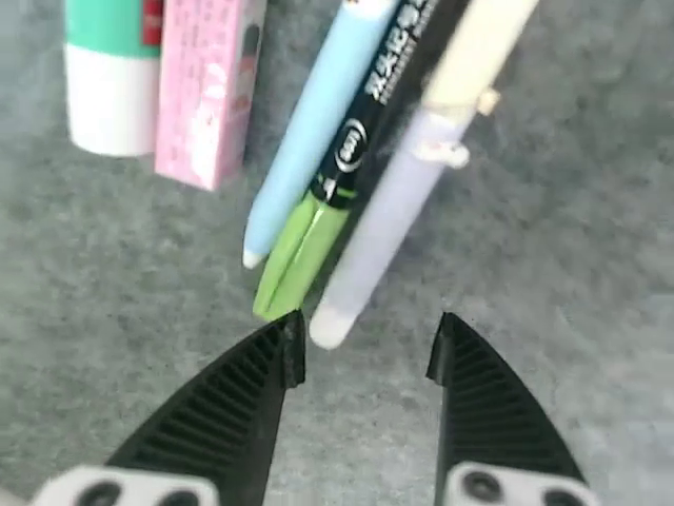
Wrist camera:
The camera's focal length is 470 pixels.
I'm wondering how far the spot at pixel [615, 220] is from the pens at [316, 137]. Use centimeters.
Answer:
8.1 cm
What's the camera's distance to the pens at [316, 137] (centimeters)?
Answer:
11.3 cm
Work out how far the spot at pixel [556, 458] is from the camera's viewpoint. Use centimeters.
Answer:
8.1 cm
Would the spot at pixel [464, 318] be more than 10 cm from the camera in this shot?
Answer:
Yes
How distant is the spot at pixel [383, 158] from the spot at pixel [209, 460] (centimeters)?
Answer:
7.9 cm
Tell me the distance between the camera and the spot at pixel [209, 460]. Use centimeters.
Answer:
8.2 cm
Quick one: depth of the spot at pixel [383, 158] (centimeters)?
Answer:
12.2 cm
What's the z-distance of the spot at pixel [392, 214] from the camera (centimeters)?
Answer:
11.8 cm
